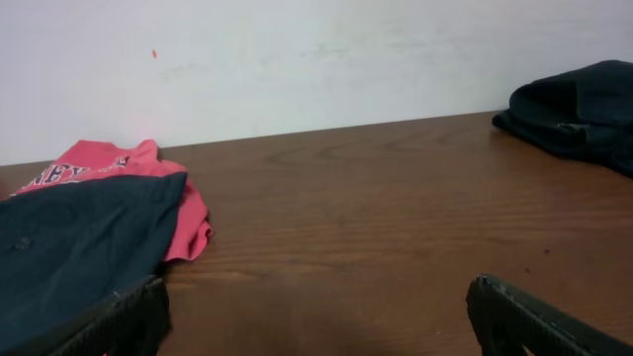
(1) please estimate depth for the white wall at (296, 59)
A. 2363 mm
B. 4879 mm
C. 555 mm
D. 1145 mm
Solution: C.
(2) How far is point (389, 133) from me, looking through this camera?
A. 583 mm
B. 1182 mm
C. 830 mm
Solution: A.
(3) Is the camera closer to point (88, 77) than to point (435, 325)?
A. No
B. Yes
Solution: A.
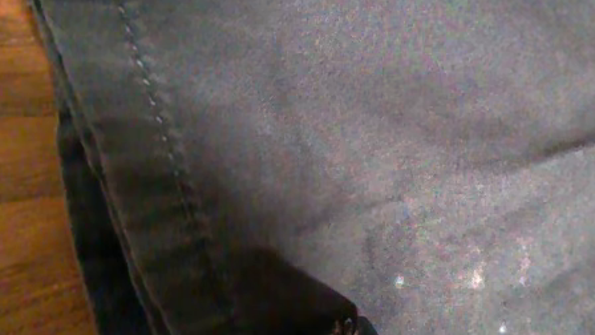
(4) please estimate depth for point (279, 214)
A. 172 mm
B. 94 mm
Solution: B.
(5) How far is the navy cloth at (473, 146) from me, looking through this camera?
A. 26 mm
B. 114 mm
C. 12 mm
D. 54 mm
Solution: B.
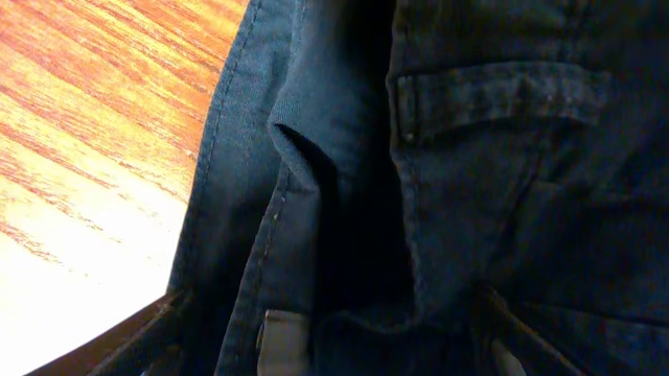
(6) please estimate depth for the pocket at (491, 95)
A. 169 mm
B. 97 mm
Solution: B.
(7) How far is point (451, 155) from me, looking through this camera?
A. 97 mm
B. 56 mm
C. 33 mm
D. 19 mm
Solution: A.
